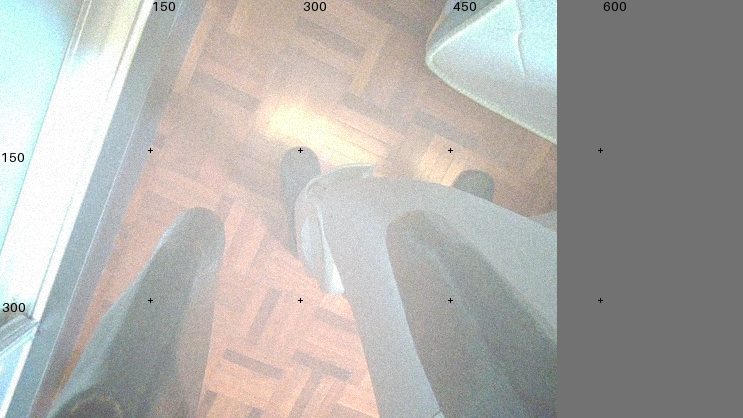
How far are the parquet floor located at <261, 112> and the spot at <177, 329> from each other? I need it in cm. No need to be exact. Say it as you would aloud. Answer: fifty-seven centimetres
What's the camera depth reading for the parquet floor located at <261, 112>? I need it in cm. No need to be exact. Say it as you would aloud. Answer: sixty centimetres
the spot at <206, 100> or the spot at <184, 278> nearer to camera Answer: the spot at <184, 278>
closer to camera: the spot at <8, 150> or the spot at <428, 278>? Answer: the spot at <428, 278>
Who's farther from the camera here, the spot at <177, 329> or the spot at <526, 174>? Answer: the spot at <526, 174>
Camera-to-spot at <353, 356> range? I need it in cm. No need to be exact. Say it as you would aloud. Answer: sixty-nine centimetres
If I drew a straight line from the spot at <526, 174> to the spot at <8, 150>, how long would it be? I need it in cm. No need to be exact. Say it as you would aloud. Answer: seventy-eight centimetres
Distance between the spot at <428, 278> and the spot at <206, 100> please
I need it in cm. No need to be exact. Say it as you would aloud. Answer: fifty-seven centimetres
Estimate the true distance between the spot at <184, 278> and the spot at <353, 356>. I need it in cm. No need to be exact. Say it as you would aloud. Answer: seventy centimetres
